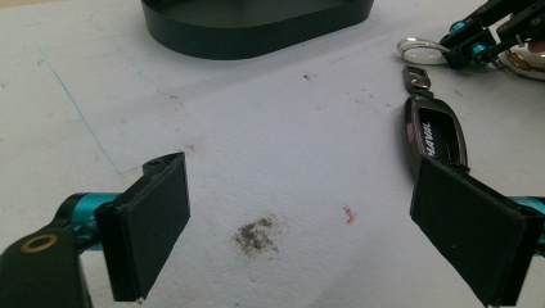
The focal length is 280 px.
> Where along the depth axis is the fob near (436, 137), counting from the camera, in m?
0.202 m
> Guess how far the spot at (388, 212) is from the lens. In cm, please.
16.7 cm
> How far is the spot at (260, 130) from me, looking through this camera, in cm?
20.1 cm
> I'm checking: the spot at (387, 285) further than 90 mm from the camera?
yes
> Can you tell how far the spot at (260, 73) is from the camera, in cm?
24.8 cm
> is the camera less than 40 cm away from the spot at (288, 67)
yes
